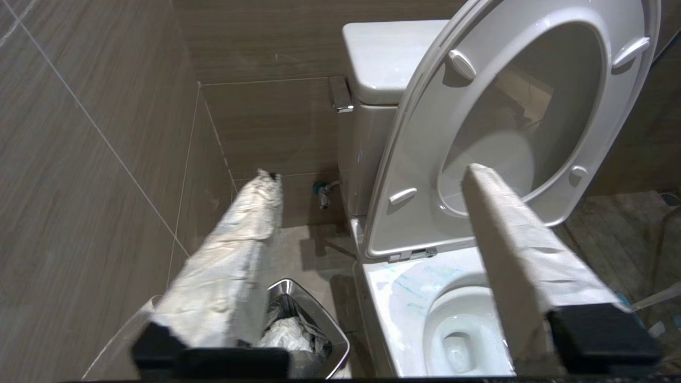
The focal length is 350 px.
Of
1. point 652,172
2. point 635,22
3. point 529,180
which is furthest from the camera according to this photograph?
point 652,172

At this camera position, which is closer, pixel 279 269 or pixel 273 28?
pixel 273 28

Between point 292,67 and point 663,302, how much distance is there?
3.408ft

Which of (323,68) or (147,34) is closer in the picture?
(147,34)

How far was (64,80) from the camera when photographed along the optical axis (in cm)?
28.0

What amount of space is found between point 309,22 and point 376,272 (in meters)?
0.482

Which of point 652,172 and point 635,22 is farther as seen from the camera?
point 652,172

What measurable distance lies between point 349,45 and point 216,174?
1.419ft

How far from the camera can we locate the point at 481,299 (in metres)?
0.712

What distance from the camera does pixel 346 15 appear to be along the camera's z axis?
2.076 ft

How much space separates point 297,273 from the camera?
112.2cm

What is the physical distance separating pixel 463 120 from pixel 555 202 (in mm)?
339

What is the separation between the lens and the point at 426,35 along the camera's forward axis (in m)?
0.516

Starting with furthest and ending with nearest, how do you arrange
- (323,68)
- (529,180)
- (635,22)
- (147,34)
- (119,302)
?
(323,68) > (529,180) > (147,34) > (635,22) > (119,302)

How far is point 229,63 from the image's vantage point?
0.669 meters

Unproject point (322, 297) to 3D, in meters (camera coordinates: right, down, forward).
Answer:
(-0.053, 0.306, 1.073)

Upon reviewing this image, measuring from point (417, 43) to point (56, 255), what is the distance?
490 mm

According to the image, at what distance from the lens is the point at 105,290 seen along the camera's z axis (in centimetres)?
31.0

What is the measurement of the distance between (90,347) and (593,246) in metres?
1.356

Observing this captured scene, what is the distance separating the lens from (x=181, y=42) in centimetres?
59.3

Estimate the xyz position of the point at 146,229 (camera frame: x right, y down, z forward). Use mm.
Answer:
(-227, 36, 402)

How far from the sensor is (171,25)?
0.553 m

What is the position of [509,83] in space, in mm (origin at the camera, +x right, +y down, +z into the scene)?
(216, -146, 429)
